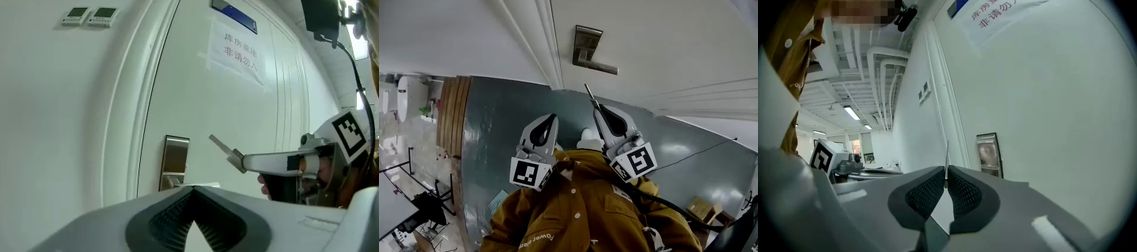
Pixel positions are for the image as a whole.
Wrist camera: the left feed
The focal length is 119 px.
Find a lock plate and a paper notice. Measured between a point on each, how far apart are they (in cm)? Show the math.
Lock plate: pixel (174, 162), depth ≈ 33.7 cm
Paper notice: pixel (236, 54), depth ≈ 42.8 cm
Difference across the image ≈ 47.0 cm
Depth difference = 42.8 − 33.7 = 9.1 cm
Straight-line distance = √(difference across the image² + depth difference²) = √(47.0² + 9.1²) = 47.9 cm
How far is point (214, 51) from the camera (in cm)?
39.2
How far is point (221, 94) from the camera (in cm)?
39.9
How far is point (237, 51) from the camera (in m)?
0.43
